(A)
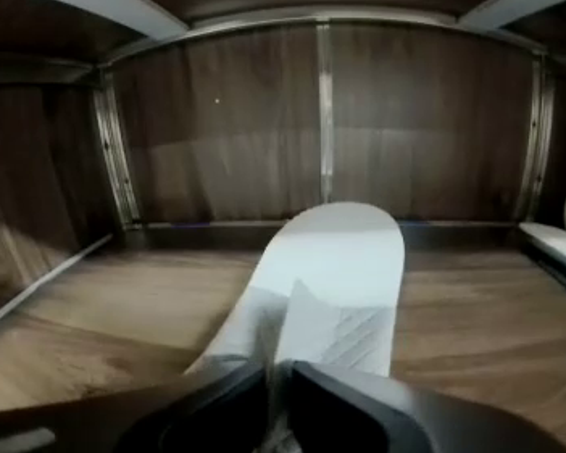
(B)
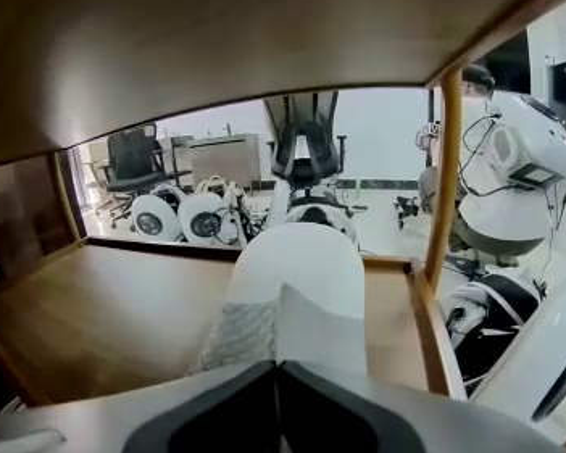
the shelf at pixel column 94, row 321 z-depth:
232 millimeters
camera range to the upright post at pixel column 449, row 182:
218 millimeters
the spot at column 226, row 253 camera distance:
365 millimeters
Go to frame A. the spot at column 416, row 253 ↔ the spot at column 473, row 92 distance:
261 millimeters
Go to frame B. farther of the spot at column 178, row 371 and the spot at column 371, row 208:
the spot at column 371, row 208
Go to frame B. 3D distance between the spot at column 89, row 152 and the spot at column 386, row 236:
3237 millimeters
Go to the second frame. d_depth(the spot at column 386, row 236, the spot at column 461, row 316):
1209 millimeters
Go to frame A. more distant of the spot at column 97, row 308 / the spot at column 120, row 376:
the spot at column 97, row 308
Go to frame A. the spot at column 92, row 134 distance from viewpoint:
342 millimeters
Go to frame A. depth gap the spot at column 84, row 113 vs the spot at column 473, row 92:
44 millimeters
